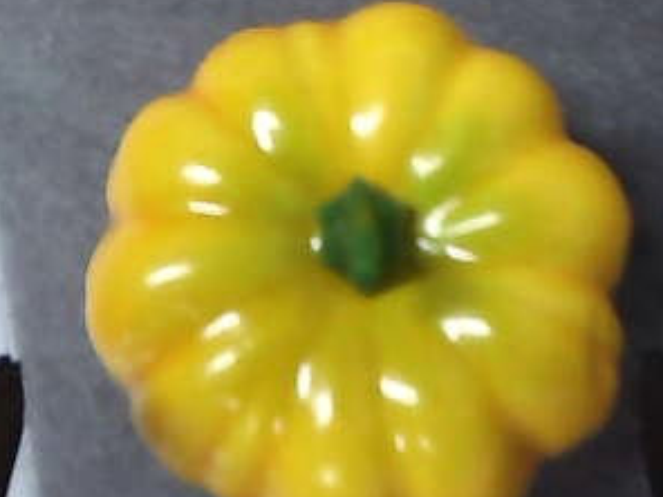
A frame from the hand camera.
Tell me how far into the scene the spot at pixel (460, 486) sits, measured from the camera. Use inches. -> About 5.1 in
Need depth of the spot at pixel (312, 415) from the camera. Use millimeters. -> About 129 mm
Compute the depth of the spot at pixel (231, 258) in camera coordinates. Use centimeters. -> About 13.2 cm
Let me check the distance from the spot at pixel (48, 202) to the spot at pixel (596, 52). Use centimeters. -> About 10.9 cm
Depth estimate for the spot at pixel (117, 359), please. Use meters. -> About 0.137 m
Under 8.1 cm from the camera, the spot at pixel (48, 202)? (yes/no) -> No
